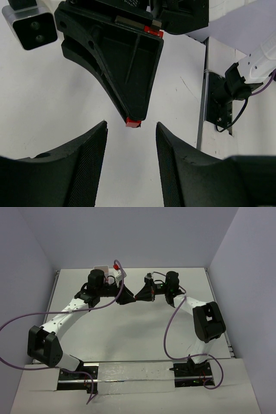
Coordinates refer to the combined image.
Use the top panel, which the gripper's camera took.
please estimate depth for the metal rail located at (x=201, y=108)
Use cm. Answer in a sentence.
I'd say 52.6 centimetres.
how far the spot at (x=55, y=190) from the metal rail located at (x=201, y=108)
Use cm. Answer in a sentence.
That's roughly 51.9 centimetres.
If I drew a straight line from the spot at (x=71, y=122) to the spot at (x=15, y=9), how long would it be? Use cm. Tell me briefly.
Just about 25.9 centimetres.
